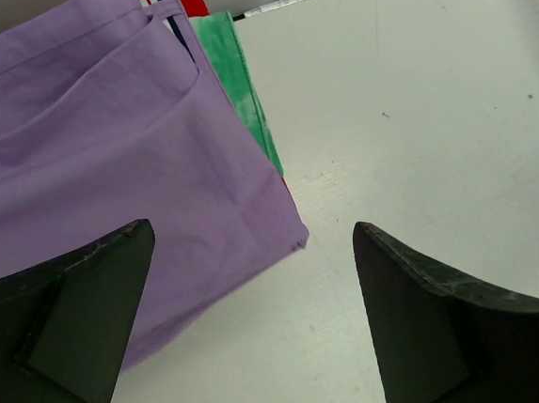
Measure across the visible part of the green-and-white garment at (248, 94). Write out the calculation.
True span ~ 12.9 cm
Edge pixels: (209, 16), (278, 154)
Apparent span = sqrt((278 - 209)**2 + (154 - 16)**2) = 154 px
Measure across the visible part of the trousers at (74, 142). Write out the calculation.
True span ~ 22.6 cm
Edge pixels: (9, 30), (182, 328)
Apparent span = sqrt((182 - 9)**2 + (328 - 30)**2) = 345 px
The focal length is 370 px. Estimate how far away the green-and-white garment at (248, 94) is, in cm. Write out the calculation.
Depth = focal length * true span / apparent span = 370 * 12.9 / 154 = 31.0 cm
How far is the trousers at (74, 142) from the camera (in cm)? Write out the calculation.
Depth = focal length * true span / apparent span = 370 * 22.6 / 345 = 24.2 cm
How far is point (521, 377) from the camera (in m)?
0.056
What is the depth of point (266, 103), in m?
0.415
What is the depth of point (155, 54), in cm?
24.2
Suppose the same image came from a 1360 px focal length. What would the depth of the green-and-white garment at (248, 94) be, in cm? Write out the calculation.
Depth = focal length * true span / apparent span = 1360 * 12.9 / 154 = 113.9 cm
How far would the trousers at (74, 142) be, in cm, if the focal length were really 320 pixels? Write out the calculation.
Depth = focal length * true span / apparent span = 320 * 22.6 / 345 = 21.0 cm
